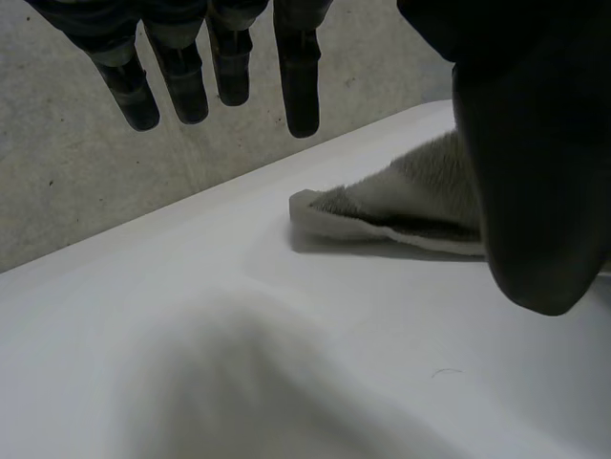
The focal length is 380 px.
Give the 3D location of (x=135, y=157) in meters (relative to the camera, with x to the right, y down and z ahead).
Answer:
(-0.289, -0.127, 0.630)

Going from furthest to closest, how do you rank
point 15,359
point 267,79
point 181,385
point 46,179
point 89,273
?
point 267,79 → point 46,179 → point 89,273 → point 15,359 → point 181,385

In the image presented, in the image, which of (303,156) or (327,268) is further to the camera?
(303,156)

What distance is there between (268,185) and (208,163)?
0.549 feet

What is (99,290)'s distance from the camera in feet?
1.26

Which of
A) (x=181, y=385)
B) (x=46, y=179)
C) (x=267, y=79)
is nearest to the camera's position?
(x=181, y=385)

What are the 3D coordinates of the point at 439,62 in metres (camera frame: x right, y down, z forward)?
(0.360, -0.459, 1.006)

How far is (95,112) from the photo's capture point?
23.07 inches

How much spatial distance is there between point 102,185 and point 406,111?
0.71 metres

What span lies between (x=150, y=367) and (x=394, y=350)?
0.518 feet

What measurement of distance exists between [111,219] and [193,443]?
0.54 m

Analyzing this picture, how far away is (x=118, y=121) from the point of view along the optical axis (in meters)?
0.61

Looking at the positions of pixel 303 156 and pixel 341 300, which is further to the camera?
pixel 303 156

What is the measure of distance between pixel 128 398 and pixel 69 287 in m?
0.25

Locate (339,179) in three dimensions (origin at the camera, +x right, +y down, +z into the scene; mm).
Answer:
(47, -76, 532)

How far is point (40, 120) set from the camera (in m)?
0.55

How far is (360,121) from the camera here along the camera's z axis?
2.924 ft

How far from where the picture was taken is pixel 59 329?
0.33 meters

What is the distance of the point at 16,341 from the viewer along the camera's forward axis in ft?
1.08

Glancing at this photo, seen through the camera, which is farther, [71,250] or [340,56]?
[340,56]

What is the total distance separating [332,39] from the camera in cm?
80.6

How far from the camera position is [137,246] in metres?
0.49

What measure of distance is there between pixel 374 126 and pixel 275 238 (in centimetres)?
55.8
